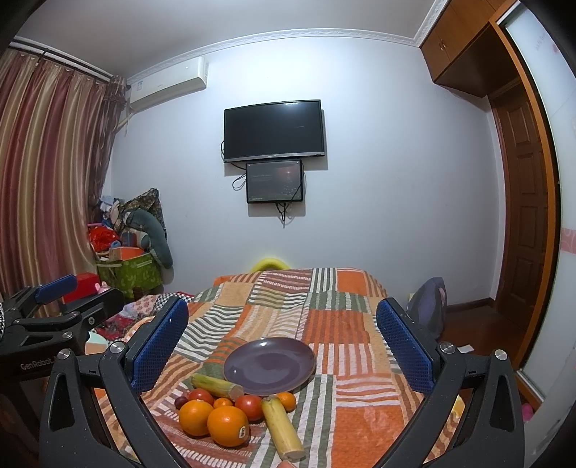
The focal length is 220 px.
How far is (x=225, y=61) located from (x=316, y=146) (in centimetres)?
117.6

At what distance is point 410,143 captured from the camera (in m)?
1.41

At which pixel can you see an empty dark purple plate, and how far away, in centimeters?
(270, 364), 42.3 centimeters

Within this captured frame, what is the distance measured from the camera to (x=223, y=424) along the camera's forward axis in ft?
0.68

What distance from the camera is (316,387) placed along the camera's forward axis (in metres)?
0.34

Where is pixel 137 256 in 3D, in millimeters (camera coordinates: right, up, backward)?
(-1166, -166, -1448)

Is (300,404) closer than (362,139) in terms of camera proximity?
Yes

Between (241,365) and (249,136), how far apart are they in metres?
1.45

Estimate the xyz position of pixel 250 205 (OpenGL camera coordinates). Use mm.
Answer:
(-274, 208, -1602)

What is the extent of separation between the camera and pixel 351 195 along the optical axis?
1515 millimetres

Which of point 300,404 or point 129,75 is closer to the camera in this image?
point 300,404

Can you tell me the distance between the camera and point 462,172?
4.516 ft

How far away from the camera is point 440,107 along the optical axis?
1329mm

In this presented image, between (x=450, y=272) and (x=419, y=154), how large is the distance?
984mm

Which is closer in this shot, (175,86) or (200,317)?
(200,317)

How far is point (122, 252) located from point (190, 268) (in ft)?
1.95

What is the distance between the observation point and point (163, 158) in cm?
163.5

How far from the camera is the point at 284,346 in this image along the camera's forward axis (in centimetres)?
47.4
